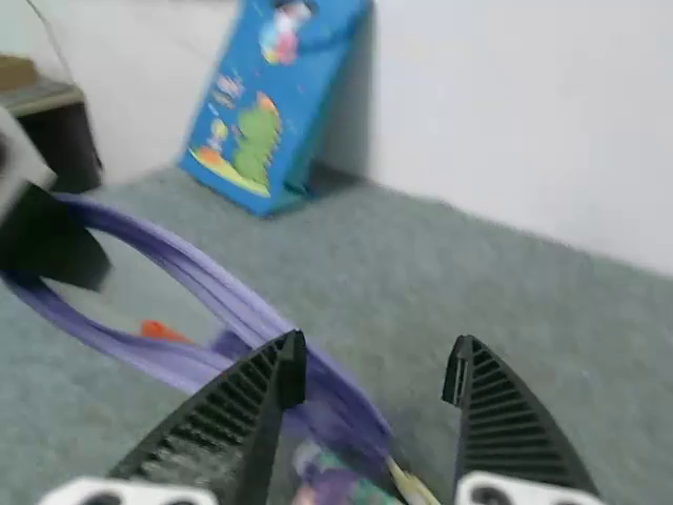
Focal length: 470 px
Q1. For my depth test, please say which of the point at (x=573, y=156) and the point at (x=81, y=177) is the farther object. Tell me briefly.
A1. The point at (x=81, y=177) lies farther out.

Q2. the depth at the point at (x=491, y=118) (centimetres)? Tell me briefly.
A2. That's 46.5 cm.

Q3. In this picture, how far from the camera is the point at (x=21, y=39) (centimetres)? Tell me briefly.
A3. 111.6 cm or so.

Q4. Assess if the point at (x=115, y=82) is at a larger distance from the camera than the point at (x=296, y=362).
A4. yes

